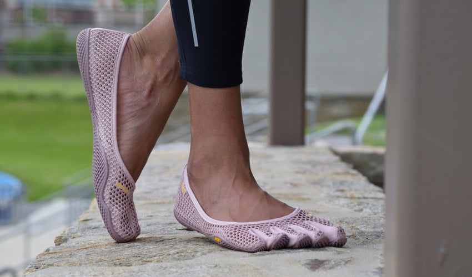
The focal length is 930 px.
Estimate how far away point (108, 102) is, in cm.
103.7
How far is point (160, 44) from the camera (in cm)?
105.7
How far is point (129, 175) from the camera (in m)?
1.03
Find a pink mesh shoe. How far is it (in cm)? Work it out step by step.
Location: (105, 129)
Edges: (95, 28), (120, 241)
Apparent span = √((120 − 95)² + (241 − 28)²) = 214 px
Physical span ≈ 24.0 cm
Depth = focal length × physical span / apparent span = 930 × 24.0 / 214 = 104.3 cm
